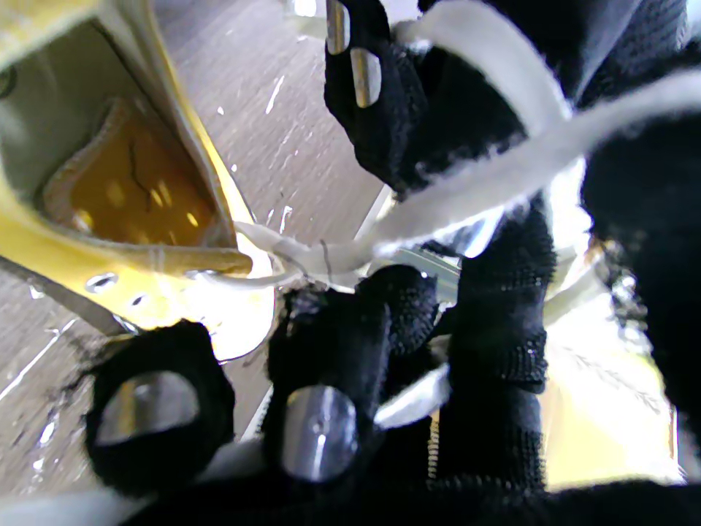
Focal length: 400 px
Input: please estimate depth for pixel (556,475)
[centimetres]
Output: 48.2 cm
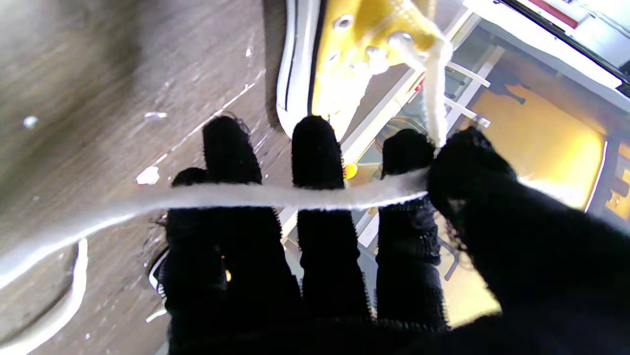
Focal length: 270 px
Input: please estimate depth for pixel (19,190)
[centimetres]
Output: 9.6 cm
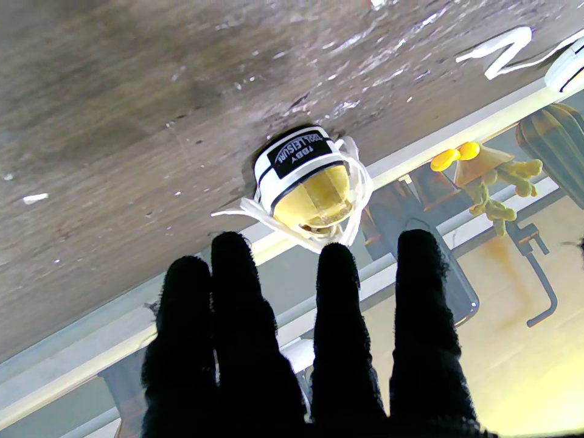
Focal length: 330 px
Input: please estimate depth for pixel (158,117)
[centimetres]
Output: 13.9 cm
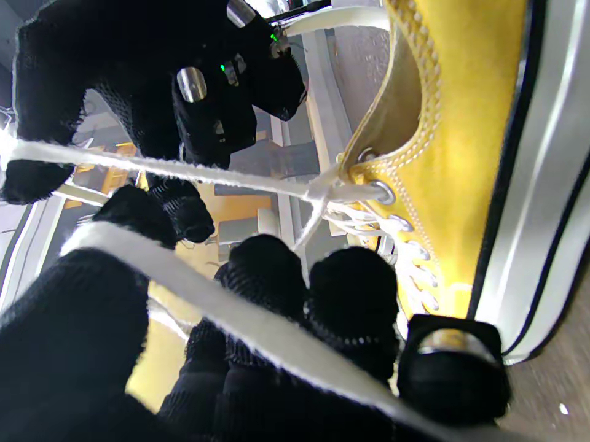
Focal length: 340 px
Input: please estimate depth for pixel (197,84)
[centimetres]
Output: 14.5 cm
